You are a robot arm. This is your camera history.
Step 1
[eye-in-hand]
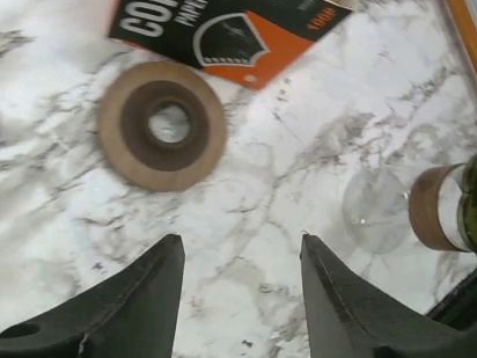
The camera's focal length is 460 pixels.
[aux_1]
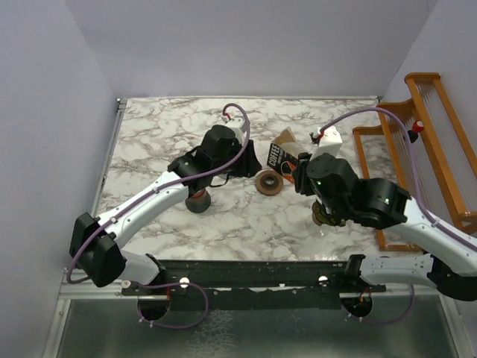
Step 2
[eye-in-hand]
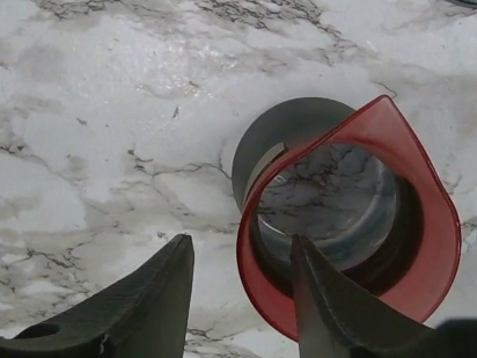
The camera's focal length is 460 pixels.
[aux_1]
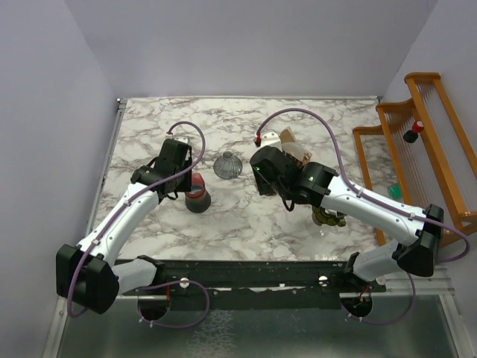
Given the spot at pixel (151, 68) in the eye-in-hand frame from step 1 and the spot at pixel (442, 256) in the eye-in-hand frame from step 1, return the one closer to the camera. the spot at pixel (151, 68) in the eye-in-hand frame from step 1
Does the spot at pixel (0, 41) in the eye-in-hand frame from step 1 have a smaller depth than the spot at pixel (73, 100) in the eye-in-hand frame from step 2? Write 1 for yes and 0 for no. 0
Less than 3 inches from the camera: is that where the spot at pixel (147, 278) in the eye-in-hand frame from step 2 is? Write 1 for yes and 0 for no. 0
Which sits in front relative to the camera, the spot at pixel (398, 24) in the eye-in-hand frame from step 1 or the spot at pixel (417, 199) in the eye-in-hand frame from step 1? the spot at pixel (417, 199) in the eye-in-hand frame from step 1
